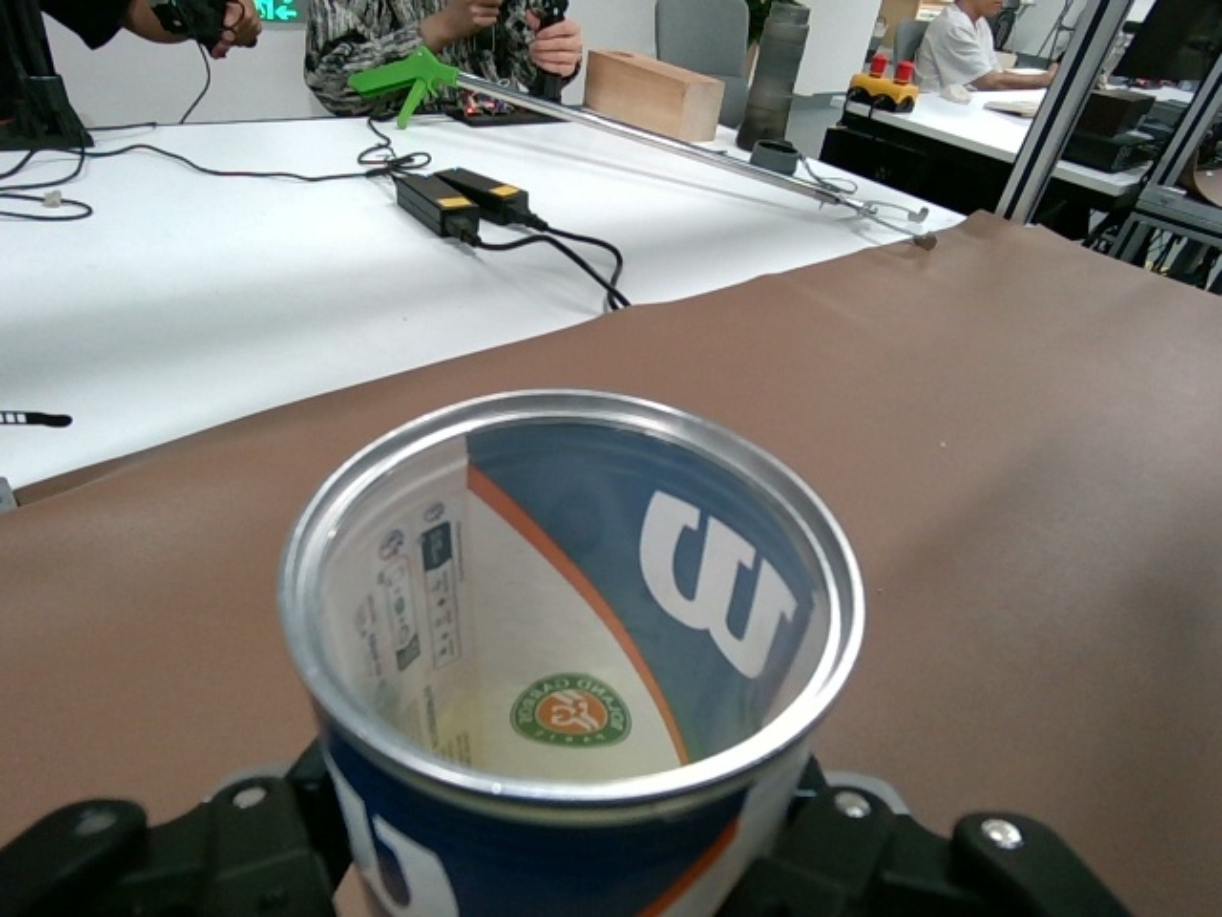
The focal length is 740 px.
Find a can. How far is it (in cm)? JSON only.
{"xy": [575, 616], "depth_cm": 16.2}
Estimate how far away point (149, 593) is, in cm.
33.2
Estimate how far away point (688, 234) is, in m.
0.83
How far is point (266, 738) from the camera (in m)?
0.28
